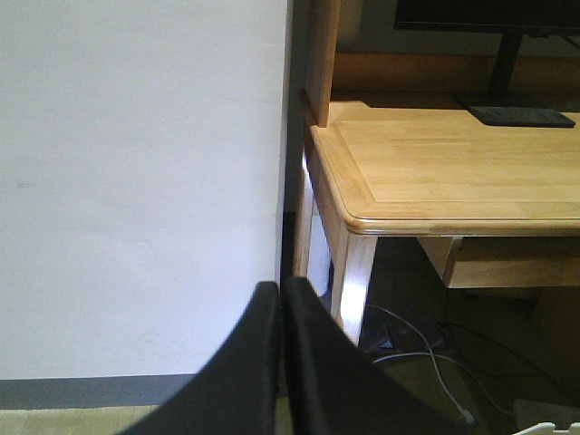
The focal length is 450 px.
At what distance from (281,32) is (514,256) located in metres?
0.458

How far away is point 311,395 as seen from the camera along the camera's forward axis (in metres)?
0.066

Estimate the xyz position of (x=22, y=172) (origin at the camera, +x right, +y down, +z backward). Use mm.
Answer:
(-445, -45, -778)

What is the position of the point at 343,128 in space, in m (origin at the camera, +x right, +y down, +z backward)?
(0.110, -0.123, -0.782)

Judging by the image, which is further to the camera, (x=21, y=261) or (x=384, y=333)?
(x=384, y=333)

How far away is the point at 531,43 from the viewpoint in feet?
3.397

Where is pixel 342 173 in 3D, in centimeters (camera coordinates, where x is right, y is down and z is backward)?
(8.6, -3.5, -62.8)

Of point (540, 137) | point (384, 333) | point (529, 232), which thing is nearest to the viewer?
point (529, 232)

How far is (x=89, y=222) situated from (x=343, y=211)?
0.521 metres

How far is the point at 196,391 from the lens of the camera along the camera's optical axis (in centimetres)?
7.1

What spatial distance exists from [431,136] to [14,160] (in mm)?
707

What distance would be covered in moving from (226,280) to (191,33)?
0.491m

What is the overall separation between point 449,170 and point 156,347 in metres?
0.744

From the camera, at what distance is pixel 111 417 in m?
1.093

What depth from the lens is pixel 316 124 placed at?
79.2 cm

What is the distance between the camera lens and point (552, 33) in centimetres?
79.5

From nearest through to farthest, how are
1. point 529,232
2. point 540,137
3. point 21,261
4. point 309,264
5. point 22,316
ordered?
point 529,232, point 540,137, point 21,261, point 22,316, point 309,264

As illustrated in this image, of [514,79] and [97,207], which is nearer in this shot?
[97,207]

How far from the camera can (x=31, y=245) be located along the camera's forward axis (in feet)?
2.804

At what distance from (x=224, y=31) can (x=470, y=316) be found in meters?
1.217

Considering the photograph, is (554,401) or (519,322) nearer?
(554,401)

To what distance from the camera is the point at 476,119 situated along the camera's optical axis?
845 millimetres

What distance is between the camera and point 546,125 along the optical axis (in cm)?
82.2
